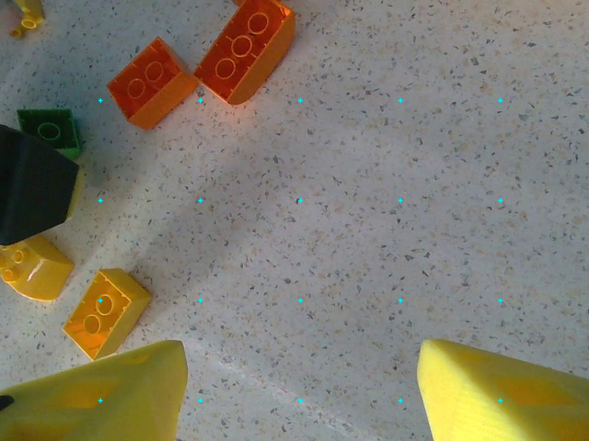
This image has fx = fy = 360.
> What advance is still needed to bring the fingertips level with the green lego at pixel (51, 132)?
approximately 18.3 centimetres
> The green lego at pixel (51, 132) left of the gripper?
yes
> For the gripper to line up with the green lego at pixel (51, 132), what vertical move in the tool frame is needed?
up by 2.0 centimetres
